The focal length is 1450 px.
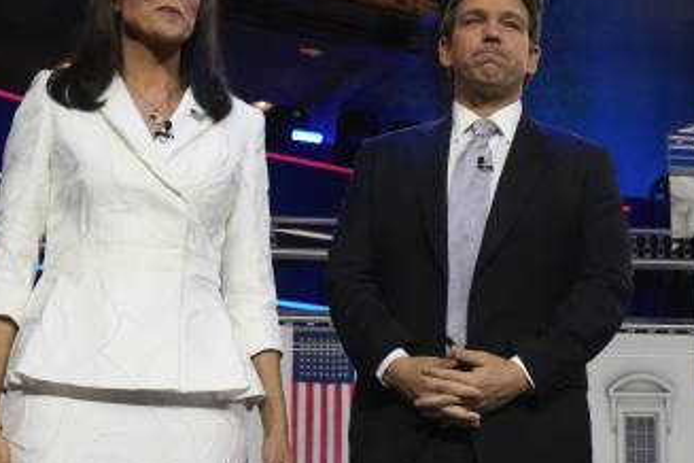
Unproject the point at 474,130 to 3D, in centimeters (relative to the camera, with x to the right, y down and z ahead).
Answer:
(25, -20, 282)

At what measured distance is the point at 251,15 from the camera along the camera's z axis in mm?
13366

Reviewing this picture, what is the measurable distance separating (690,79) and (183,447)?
13310mm

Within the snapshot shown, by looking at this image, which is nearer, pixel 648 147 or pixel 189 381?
pixel 189 381

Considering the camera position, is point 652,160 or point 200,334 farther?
point 652,160

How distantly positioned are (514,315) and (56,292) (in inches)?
32.4

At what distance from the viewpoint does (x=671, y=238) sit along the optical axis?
24.0 ft

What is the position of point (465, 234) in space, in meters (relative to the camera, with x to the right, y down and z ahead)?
(0.22, 0.01, 2.72)

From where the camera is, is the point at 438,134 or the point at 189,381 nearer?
the point at 189,381

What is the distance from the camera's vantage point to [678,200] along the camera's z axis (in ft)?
25.3

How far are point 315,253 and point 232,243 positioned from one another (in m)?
4.06

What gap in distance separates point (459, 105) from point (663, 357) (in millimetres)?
4535

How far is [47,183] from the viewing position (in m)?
2.49

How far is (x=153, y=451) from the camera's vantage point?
2341 mm

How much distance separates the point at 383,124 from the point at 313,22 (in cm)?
186

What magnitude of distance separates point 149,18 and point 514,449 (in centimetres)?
99

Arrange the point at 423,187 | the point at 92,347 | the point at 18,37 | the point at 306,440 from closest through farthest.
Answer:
1. the point at 92,347
2. the point at 423,187
3. the point at 306,440
4. the point at 18,37

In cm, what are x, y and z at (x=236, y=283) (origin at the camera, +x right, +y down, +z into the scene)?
(-20, 9, 258)

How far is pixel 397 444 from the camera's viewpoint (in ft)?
8.50

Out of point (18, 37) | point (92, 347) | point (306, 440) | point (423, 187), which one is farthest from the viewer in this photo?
point (18, 37)

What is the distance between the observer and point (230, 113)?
8.54 ft

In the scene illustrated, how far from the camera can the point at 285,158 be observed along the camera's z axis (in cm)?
1370

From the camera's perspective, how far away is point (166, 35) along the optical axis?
8.32 ft
